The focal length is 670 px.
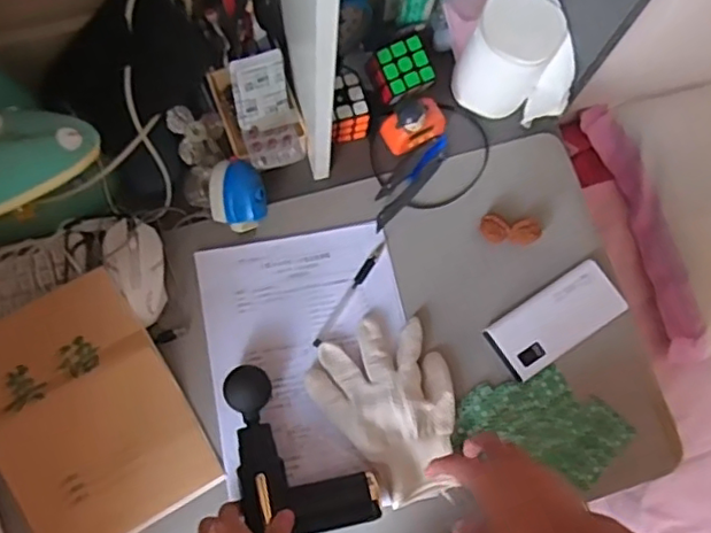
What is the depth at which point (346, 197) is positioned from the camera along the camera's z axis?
729 mm

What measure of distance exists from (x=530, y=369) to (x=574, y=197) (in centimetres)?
19.9

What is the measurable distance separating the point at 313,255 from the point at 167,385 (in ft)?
0.661

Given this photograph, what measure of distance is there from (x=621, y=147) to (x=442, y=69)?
0.297m

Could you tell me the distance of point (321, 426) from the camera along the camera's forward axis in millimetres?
672

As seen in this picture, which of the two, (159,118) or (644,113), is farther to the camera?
(644,113)

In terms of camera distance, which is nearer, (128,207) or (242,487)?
(242,487)

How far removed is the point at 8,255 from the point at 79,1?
0.855 ft

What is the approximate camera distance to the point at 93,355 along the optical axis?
0.641 meters

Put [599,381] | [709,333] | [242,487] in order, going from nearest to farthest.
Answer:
[242,487]
[599,381]
[709,333]

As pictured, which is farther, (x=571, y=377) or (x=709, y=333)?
(x=709, y=333)

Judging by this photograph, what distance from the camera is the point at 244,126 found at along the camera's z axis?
68.7 cm

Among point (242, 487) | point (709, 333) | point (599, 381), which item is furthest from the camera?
point (709, 333)

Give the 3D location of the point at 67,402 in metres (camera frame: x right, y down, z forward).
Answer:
(-0.280, 0.132, 0.635)

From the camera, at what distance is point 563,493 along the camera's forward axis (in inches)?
20.72

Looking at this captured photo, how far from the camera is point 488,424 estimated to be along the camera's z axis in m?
0.676

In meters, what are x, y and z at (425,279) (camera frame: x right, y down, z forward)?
(0.074, 0.014, 0.718)

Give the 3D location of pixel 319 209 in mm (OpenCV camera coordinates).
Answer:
(-39, -62, 727)

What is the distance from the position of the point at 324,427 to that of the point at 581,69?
43.7 centimetres

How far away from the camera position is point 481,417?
678 millimetres

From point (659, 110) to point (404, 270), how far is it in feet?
1.405

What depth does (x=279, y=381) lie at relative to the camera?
678 millimetres

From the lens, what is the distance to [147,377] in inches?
25.96
